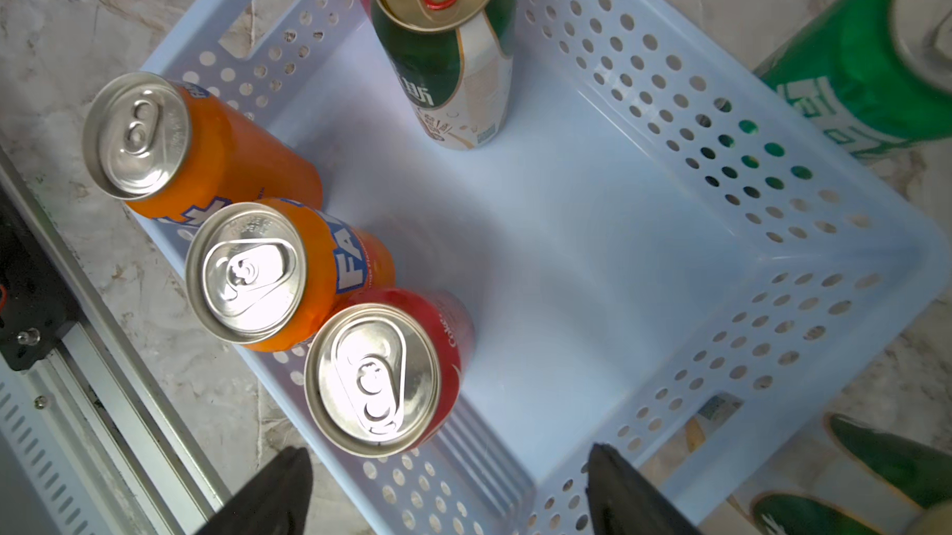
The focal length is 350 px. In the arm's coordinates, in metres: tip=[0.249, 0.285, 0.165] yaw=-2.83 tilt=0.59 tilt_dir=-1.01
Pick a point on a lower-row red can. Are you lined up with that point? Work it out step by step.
Lower-row red can: pixel (392, 349)
Where the gripper would land: (485, 368)
Gap right in the picture ≈ -0.029 m
Gap up in the picture ≈ 0.024 m
Picture right, in the arm's axes = (cos(yaw), sin(yaw)) = (cos(-2.83), sin(-2.83)) = (-0.952, -0.307)
Picture up, in the arm's axes = (-sin(yaw), cos(yaw)) = (0.307, -0.952)
Move = gap right * picture right + gap up * picture up = -0.029 * (-0.952, -0.307) + 0.024 * (0.307, -0.952) = (0.035, -0.014) m
New position = tip + move = (0.249, 0.285) + (0.035, -0.014) = (0.284, 0.271) m
Length of the move = sqrt(0.035^2 + (-0.014)^2) = 0.038 m
Lined up (within 0.02 m)? 0.038 >= 0.02, so no
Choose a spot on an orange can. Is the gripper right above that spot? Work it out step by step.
Orange can: pixel (176, 153)
Where the gripper would land: (485, 368)
Gap right in the picture ≈ -0.128 m
Gap up in the picture ≈ 0.100 m
Picture right, in the arm's axes = (cos(yaw), sin(yaw)) = (cos(-2.83), sin(-2.83)) = (-0.952, -0.307)
Picture up, in the arm's axes = (-sin(yaw), cos(yaw)) = (0.307, -0.952)
Move = gap right * picture right + gap up * picture up = -0.128 * (-0.952, -0.307) + 0.100 * (0.307, -0.952) = (0.153, -0.056) m
New position = tip + move = (0.249, 0.285) + (0.153, -0.056) = (0.402, 0.229) m
Length of the move = sqrt(0.153^2 + (-0.056)^2) = 0.163 m
Lined up (within 0.02 m)? 0.163 >= 0.02, so no
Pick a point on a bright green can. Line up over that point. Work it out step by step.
Bright green can: pixel (865, 71)
Where the gripper would land: (485, 368)
Gap right in the picture ≈ 0.144 m
Gap up in the picture ≈ 0.120 m
Picture right, in the arm's axes = (cos(yaw), sin(yaw)) = (cos(-2.83), sin(-2.83)) = (-0.952, -0.307)
Picture up, in the arm's axes = (-sin(yaw), cos(yaw)) = (0.307, -0.952)
Move = gap right * picture right + gap up * picture up = 0.144 * (-0.952, -0.307) + 0.120 * (0.307, -0.952) = (-0.100, -0.158) m
New position = tip + move = (0.249, 0.285) + (-0.100, -0.158) = (0.149, 0.127) m
Length of the move = sqrt((-0.100)^2 + (-0.158)^2) = 0.187 m
Lined up to begin with (within 0.02 m)? 0.187 >= 0.02, so no
